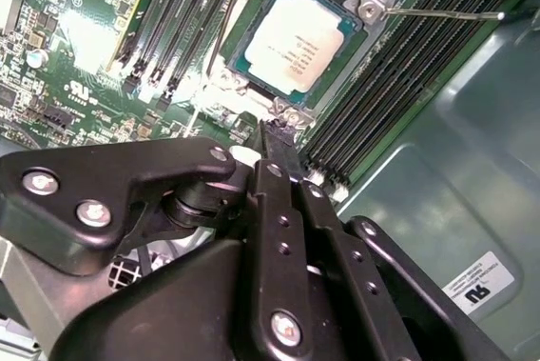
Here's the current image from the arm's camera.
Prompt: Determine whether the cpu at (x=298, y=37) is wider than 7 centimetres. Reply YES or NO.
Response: NO

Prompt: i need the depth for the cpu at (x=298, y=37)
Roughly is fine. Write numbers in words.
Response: twenty centimetres

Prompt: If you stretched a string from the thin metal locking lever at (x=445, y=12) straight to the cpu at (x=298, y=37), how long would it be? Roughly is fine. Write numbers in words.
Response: seven centimetres

